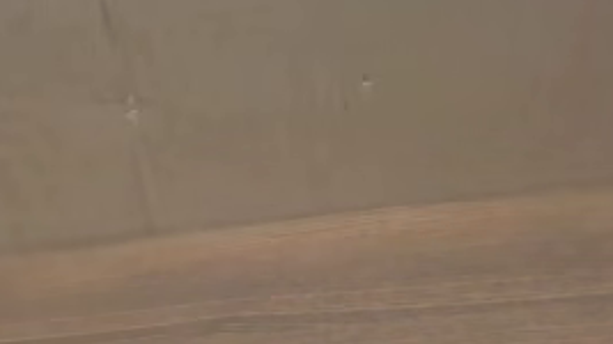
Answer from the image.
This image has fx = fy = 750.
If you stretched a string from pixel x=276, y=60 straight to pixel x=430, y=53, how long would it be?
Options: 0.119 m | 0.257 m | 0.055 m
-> 0.119 m
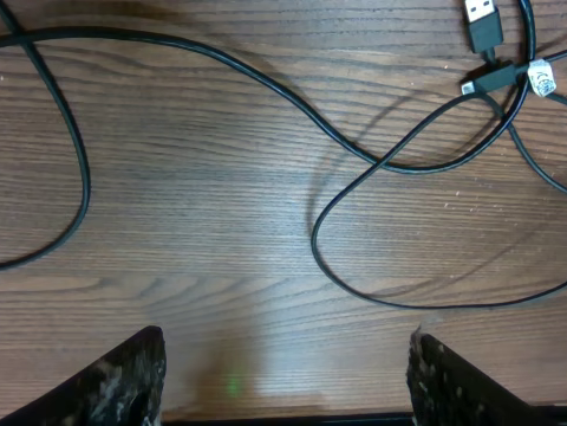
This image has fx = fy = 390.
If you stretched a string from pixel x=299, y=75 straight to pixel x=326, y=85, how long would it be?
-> 0.016 m
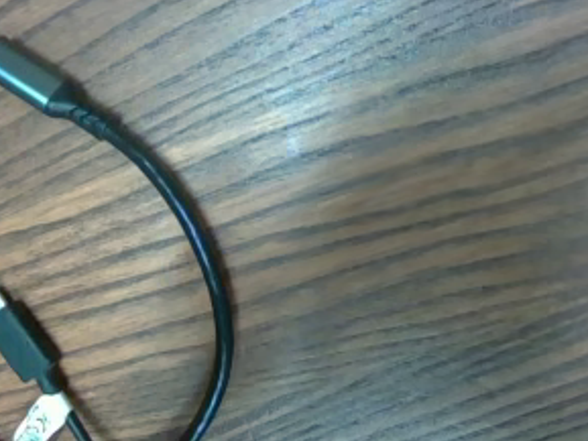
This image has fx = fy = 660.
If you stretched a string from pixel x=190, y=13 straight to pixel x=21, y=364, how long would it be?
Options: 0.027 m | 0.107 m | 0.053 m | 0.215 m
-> 0.107 m
